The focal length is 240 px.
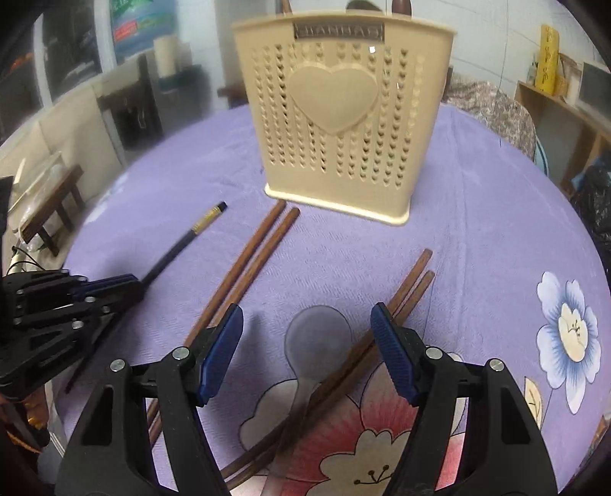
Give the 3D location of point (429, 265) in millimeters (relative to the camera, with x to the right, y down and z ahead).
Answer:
(89, 14, 153)

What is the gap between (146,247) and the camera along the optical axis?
0.177 meters

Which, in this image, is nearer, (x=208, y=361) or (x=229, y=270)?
(x=208, y=361)

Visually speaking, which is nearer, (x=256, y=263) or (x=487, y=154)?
(x=256, y=263)

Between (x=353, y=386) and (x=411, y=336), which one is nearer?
(x=411, y=336)

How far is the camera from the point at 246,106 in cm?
41.6

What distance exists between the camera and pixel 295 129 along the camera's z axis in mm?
151

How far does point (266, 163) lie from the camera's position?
0.186 meters

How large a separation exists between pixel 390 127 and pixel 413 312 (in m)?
0.116

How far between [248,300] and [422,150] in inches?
5.82

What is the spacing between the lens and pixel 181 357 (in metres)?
0.069

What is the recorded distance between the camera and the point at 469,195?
0.204 m

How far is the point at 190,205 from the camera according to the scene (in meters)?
0.208

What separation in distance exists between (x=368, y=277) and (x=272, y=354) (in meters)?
0.078

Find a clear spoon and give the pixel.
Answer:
(319, 340)

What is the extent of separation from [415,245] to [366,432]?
0.133 m

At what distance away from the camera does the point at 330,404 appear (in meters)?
0.101

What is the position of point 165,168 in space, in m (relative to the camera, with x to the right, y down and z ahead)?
(-0.193, -0.106, 0.267)
